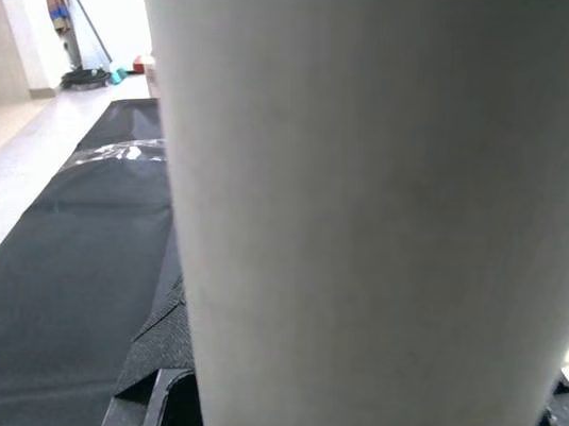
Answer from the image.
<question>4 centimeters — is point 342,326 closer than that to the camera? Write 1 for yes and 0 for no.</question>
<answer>0</answer>
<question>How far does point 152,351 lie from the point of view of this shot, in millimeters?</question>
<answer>67 millimeters</answer>
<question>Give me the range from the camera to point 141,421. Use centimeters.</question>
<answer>6.3 centimeters</answer>
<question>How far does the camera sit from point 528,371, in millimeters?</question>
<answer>59 millimeters</answer>
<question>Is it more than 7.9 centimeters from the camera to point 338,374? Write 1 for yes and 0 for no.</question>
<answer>0</answer>
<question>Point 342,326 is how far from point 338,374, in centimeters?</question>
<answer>0.8 centimeters</answer>
